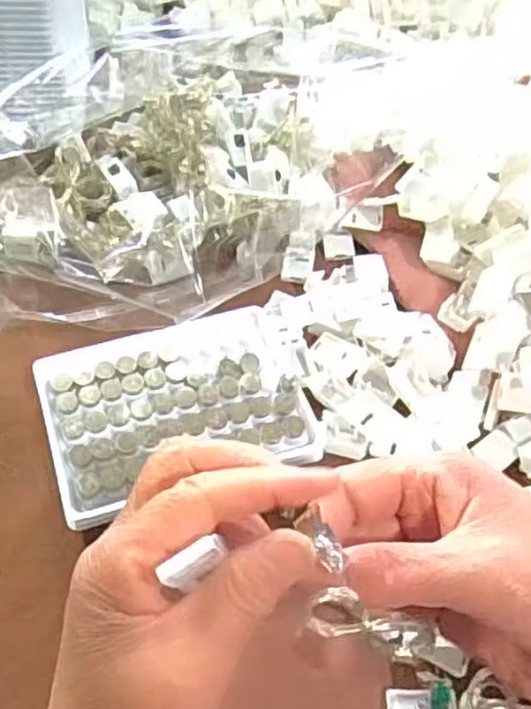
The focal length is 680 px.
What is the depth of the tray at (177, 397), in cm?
35.3
